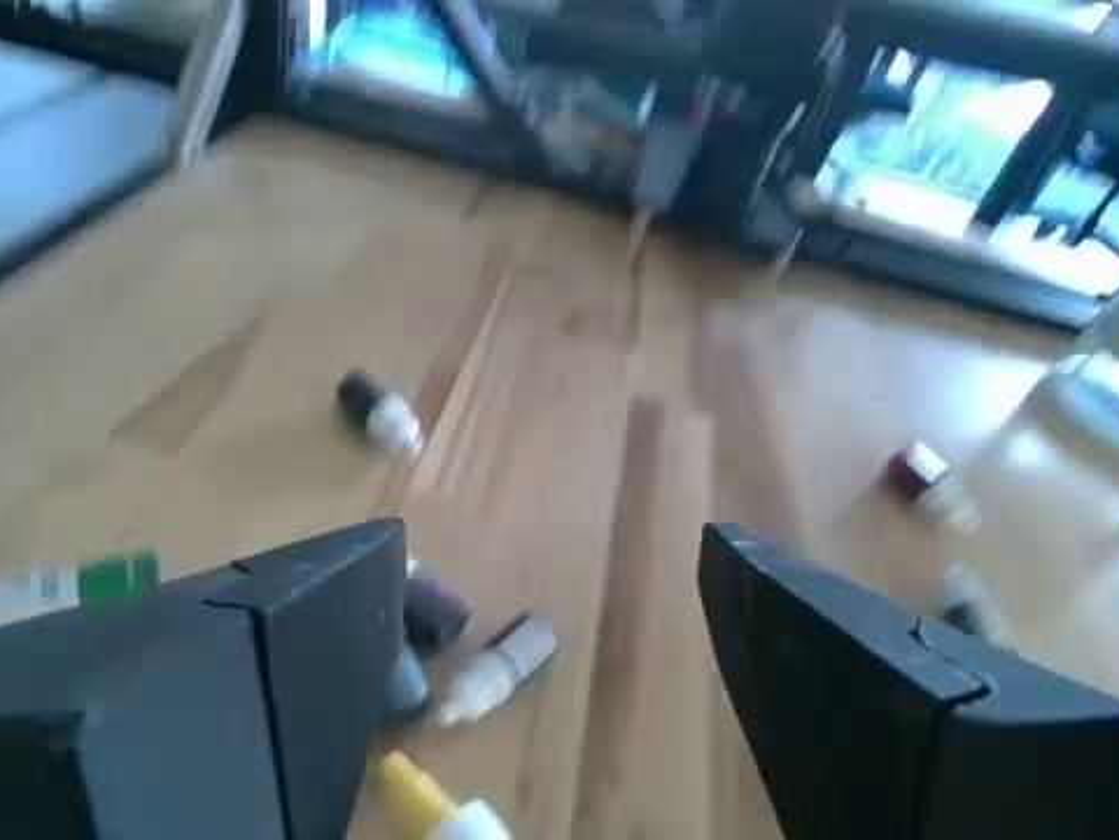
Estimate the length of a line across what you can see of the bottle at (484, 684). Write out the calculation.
True size ≈ 5.1 cm
Endpoints: (442, 726), (548, 621)
Apparent size = √((548 - 442)² + (726 - 621)²) = 149 px
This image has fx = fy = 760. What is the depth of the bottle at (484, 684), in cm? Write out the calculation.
Depth = focal length · true size / apparent size = 760 · 5.1 / 149 = 26.0 cm
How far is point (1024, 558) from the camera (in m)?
0.358
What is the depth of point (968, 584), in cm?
31.4
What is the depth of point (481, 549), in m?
0.301
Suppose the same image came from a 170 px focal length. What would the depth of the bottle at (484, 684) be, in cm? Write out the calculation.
Depth = focal length · true size / apparent size = 170 · 5.1 / 149 = 5.8 cm
